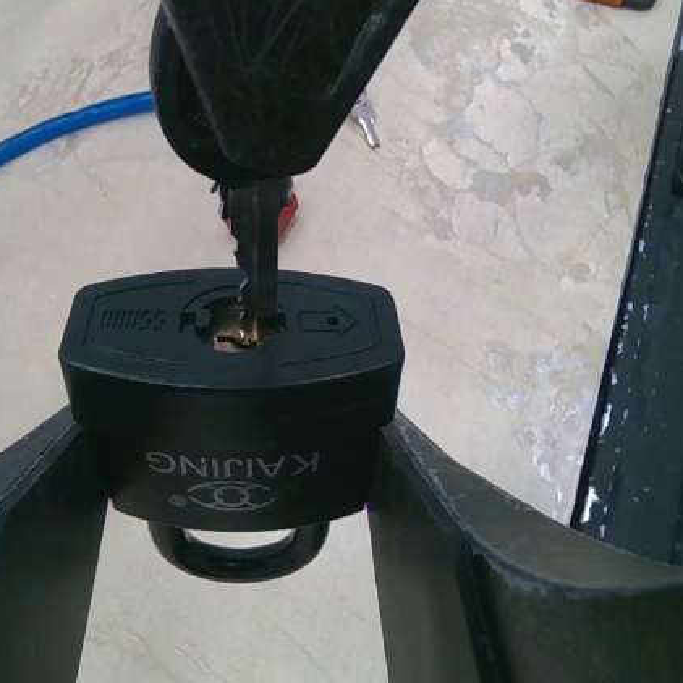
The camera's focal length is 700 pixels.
[request] To swap the black padlock at (x=233, y=428) and the small key at (x=368, y=125), which way should someone at the camera slide the black padlock at (x=233, y=428), right or left?
[reply] right
[request] To shift a digital zoom from framing the small key at (x=368, y=125) to framing the black padlock at (x=233, y=428), which horizontal direction must the view pan in the image, left or right?
[reply] left
